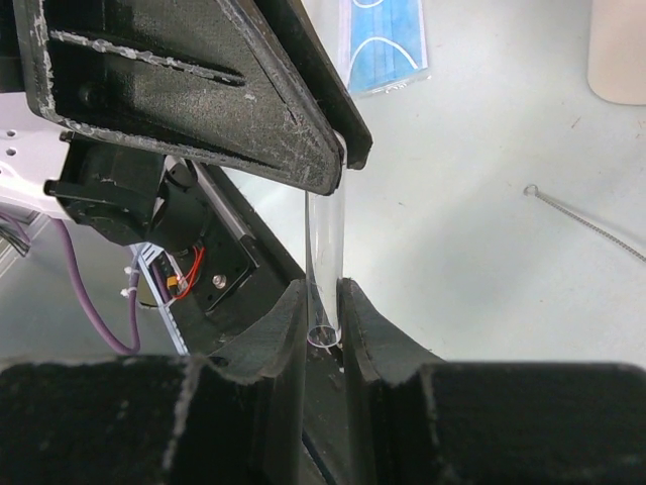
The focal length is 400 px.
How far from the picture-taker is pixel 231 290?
1.264 feet

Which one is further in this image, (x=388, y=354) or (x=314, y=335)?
(x=314, y=335)

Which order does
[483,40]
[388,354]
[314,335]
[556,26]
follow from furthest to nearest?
[483,40]
[556,26]
[314,335]
[388,354]

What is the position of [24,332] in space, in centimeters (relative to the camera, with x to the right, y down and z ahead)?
(-42.0, 12.1, 54.0)

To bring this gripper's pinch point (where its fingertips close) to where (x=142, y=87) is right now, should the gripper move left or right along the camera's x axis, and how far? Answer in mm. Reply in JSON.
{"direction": "left", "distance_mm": 52}

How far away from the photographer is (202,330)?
387mm

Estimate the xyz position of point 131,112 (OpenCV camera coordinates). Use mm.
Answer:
(-58, -39, 116)

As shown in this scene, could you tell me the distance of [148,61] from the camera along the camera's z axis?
10.4 cm

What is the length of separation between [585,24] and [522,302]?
236mm

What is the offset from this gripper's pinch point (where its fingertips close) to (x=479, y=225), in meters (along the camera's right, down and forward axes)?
(0.118, -0.032, 0.154)

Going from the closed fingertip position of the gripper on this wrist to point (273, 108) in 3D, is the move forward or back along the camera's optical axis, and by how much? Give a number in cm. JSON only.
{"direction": "back", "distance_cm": 4.6}

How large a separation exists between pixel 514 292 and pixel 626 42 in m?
0.168

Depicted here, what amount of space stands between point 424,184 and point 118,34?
269 mm

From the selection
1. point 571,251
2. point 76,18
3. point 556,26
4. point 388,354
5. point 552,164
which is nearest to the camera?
point 388,354

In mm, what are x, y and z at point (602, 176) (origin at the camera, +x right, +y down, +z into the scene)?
(193, -49, 275)

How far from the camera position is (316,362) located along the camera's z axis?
326 millimetres

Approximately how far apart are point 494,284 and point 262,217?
0.762 ft

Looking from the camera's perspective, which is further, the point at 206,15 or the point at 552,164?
the point at 552,164

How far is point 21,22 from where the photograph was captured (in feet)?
0.325

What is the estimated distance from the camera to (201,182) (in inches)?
18.20

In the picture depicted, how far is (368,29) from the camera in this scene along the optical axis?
42.7cm

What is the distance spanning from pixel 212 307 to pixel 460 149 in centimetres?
27.3

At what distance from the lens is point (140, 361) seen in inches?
1.38

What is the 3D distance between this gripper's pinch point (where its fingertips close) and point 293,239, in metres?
0.236

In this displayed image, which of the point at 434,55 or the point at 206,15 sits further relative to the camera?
the point at 434,55

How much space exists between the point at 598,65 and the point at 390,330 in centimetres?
28.2

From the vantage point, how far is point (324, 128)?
0.340 ft
